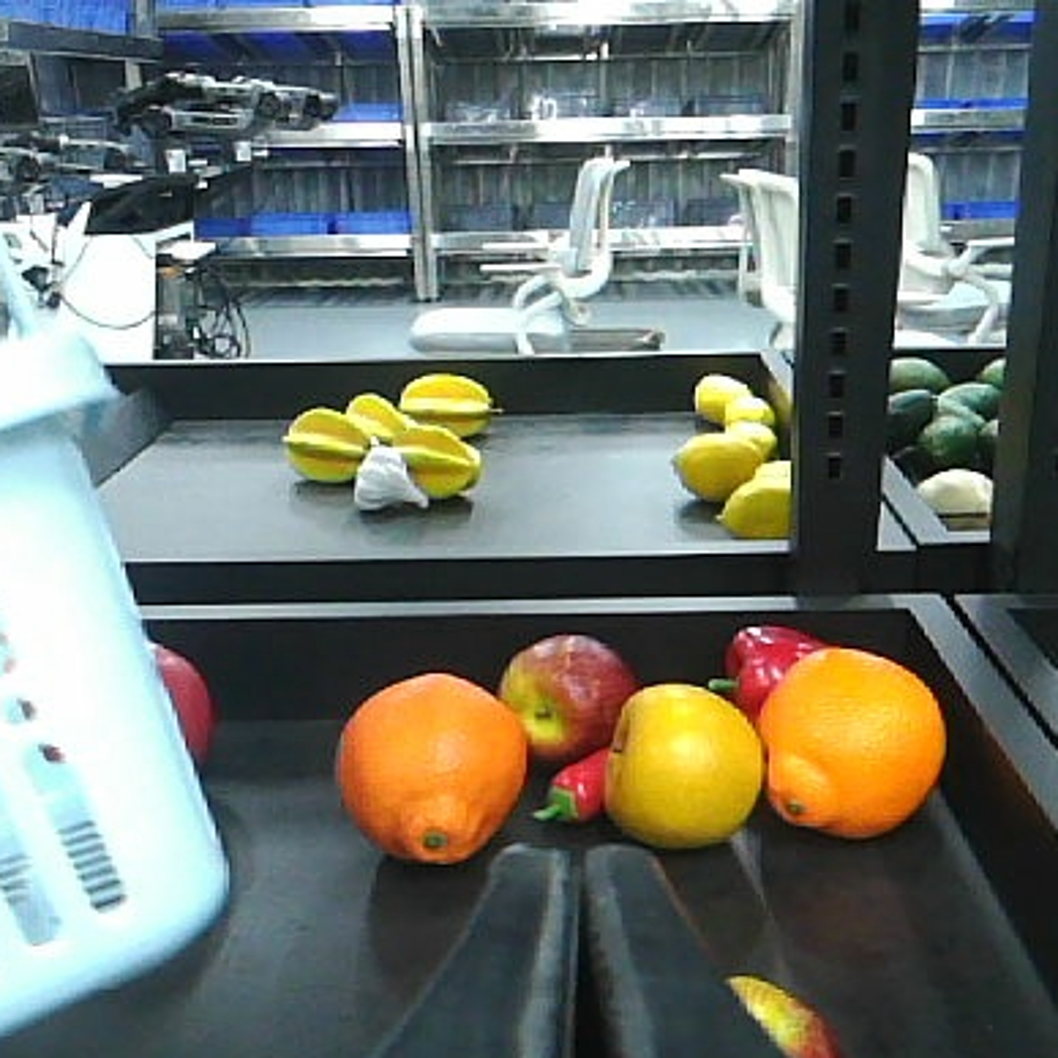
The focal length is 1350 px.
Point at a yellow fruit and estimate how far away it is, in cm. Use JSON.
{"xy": [688, 762], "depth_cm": 65.9}
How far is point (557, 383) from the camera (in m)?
1.594
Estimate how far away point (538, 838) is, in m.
0.711
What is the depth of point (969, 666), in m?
0.736
